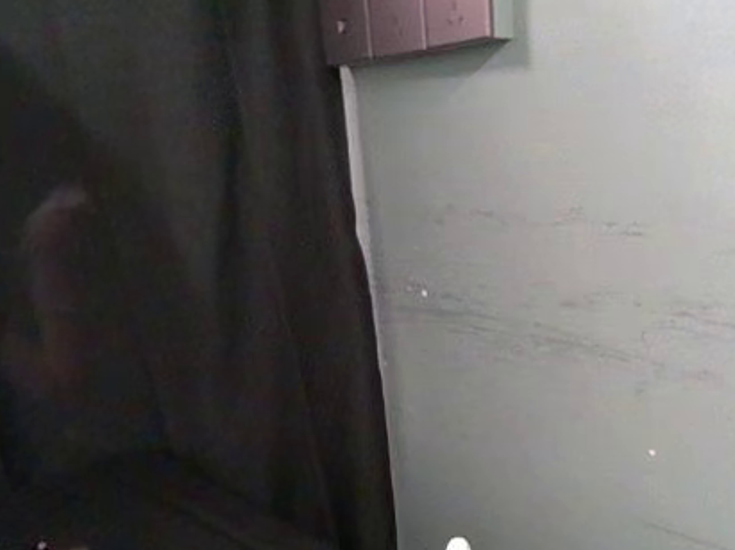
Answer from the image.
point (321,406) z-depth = 39.6 inches
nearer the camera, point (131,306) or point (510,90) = Point (510,90)
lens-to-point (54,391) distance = 35.0 inches
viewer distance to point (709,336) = 26.2 inches
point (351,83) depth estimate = 37.2 inches
